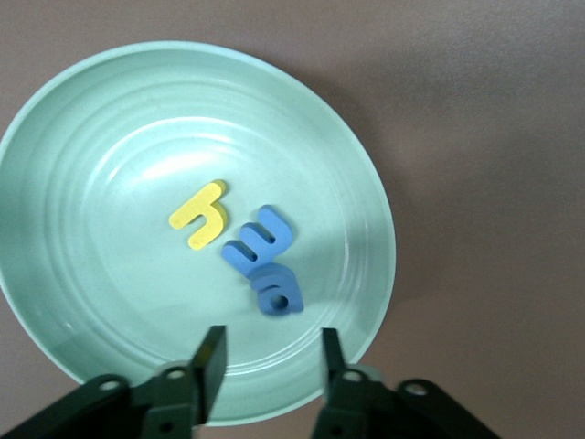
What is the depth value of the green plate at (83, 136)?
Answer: 17.4 centimeters or so.
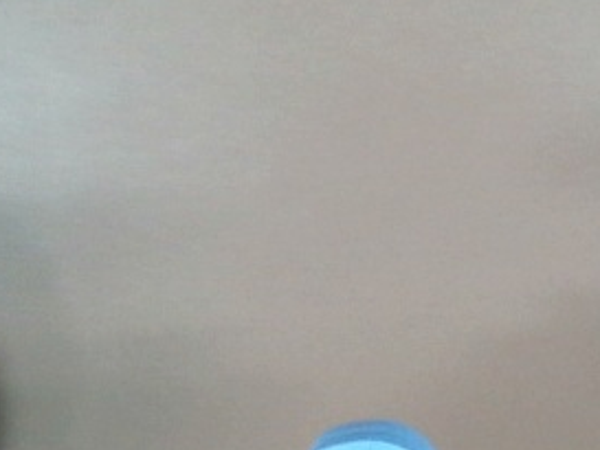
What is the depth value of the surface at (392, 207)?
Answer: 33.7 centimeters or so.
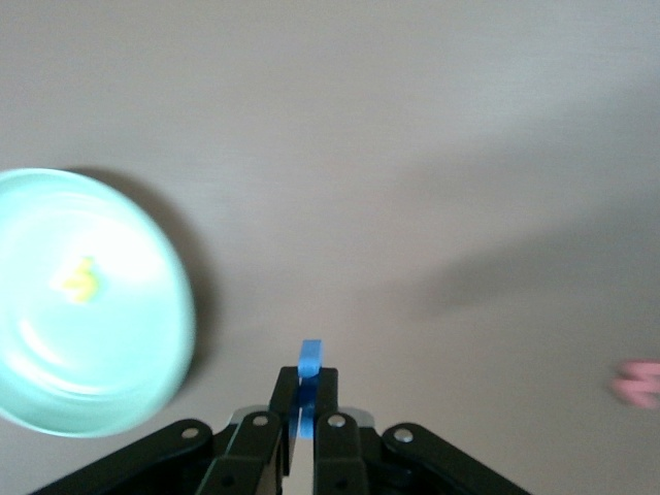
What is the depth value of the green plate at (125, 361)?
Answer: 30.7 centimeters or so.
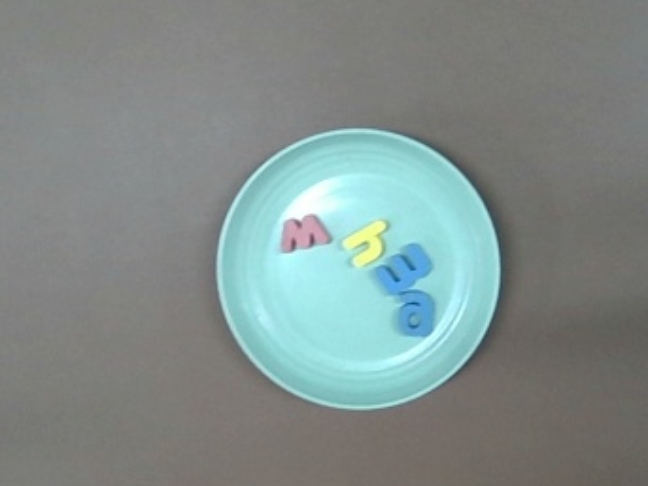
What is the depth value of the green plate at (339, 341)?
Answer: 54.4 centimeters or so.
